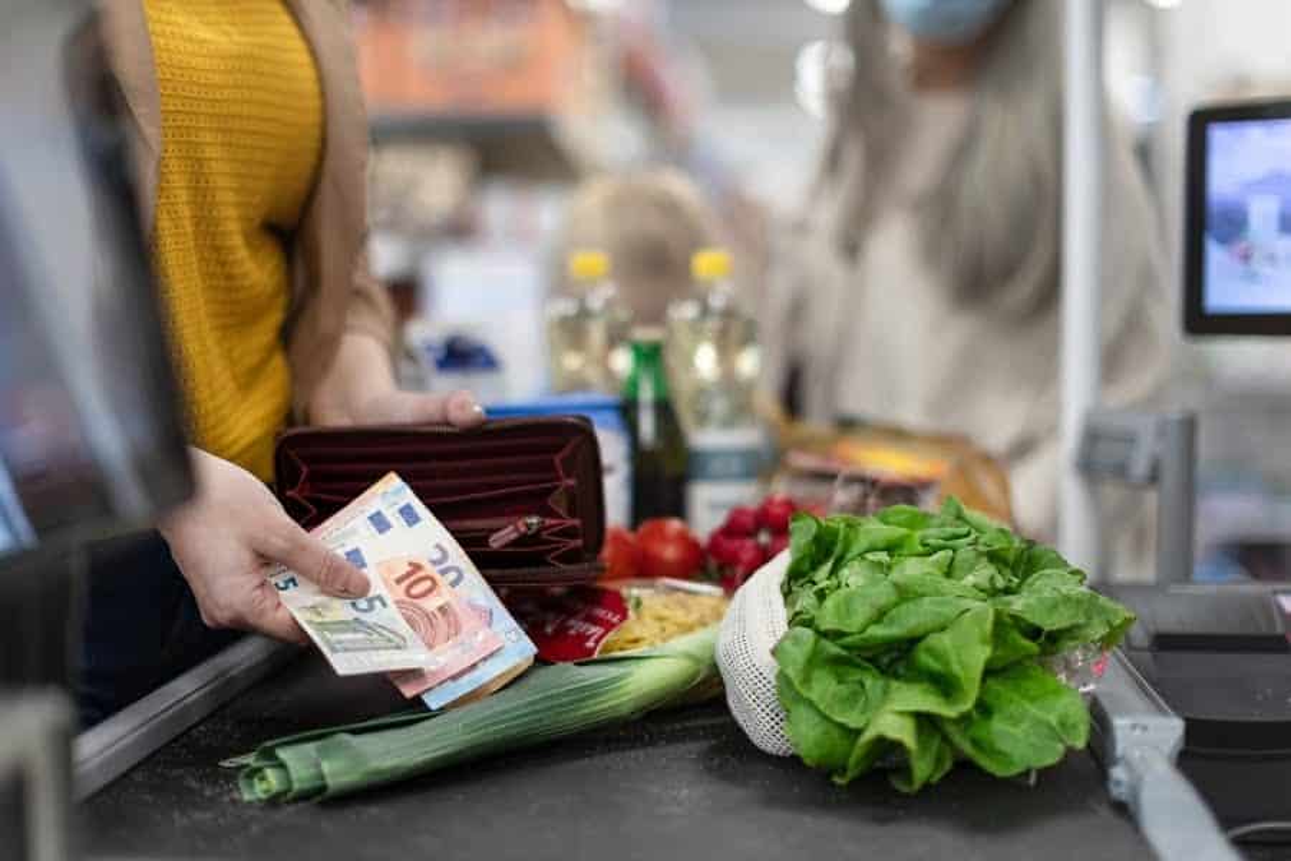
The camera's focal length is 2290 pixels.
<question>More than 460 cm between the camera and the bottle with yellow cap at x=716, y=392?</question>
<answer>no</answer>
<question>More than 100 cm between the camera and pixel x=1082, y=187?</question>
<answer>yes</answer>
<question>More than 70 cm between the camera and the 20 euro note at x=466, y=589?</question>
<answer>yes</answer>
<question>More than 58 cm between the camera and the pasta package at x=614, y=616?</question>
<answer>yes</answer>
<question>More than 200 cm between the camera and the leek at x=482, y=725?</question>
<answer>no</answer>
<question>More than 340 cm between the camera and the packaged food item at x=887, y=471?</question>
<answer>no</answer>
